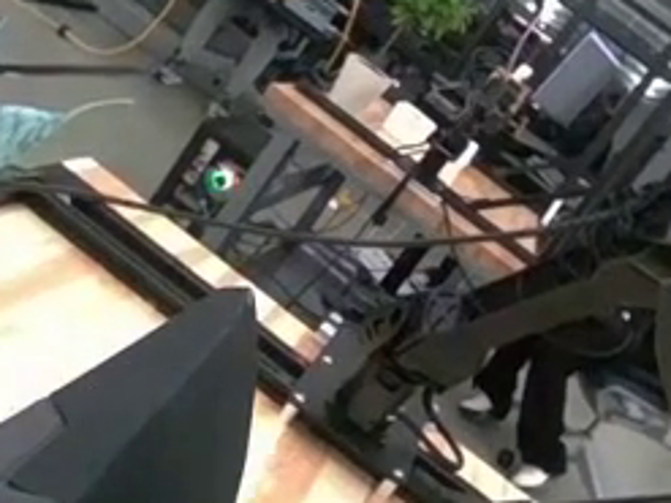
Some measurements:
[request] Quick check: how far is the point at <177, 246> from the point at <28, 319>? (in m) Leave out the unit.
[reply] 0.26
[request] Tell me the distance between the camera and the point at <465, 172>. (in m) Leave out the unit.
[reply] 2.40
[request] Checking: how far is the point at <525, 115> from my camera right now? (in m) Leave out the unit.
[reply] 3.40
[request] closest to cam between the point at <150, 85> and the point at <177, 246>?
[reply] point at <177, 246>
[request] the depth at the point at <604, 96>? (in m) Leave out the unit.
[reply] 3.36
[request] Could you check if the point at <101, 482> is closer to the camera than 0.1 meters? True or false?
[reply] true
[request] How far away does the point at <28, 319> sit from the point where this was shot? (in m) Leave out the unit.
[reply] 0.68
[request] I'm wondering how far the point at <465, 172> is from the point at <525, 115>. (in m) Leave out the unit.
[reply] 1.12
